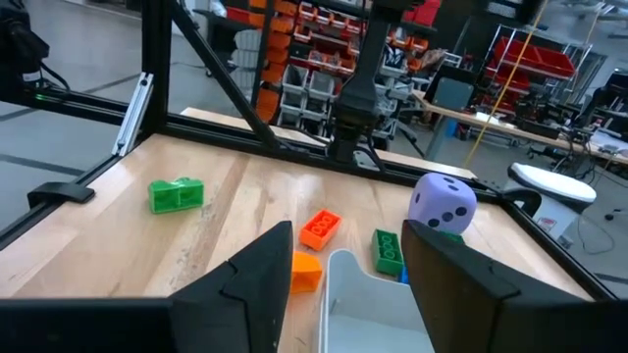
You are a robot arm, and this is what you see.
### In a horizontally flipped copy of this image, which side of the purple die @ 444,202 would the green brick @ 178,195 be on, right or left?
right

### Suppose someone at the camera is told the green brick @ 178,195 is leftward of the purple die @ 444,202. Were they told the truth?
yes

